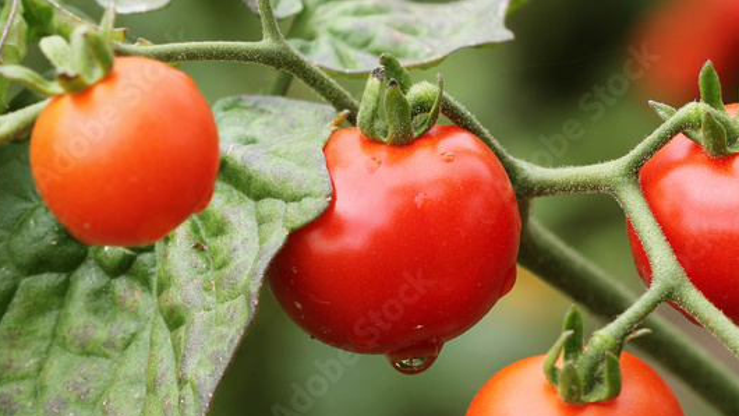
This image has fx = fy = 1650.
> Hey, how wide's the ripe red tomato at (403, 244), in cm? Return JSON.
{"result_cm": 3.2}
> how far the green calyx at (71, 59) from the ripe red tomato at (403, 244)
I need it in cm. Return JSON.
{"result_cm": 4.9}
